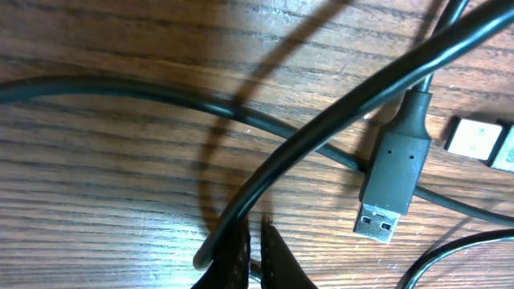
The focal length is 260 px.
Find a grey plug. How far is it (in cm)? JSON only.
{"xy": [392, 173], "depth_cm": 8.5}
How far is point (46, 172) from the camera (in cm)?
6.9
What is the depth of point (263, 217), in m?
0.093
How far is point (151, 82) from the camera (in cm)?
6.3
